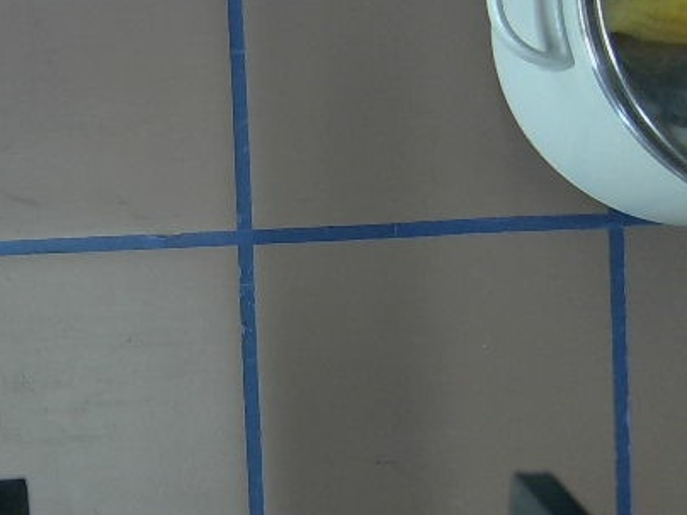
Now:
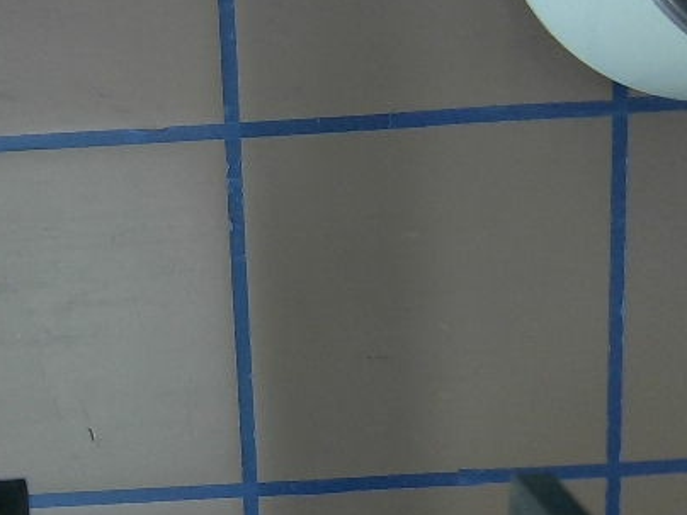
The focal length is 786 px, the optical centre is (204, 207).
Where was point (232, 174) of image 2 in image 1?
[244, 280]
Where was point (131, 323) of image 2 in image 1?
[145, 424]
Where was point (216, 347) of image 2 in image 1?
[227, 449]
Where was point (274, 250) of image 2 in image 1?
[285, 354]
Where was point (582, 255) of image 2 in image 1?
[584, 364]
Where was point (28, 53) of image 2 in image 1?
[54, 163]
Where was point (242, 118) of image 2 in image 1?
[254, 225]
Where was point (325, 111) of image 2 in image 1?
[334, 221]
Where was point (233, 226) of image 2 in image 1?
[245, 330]
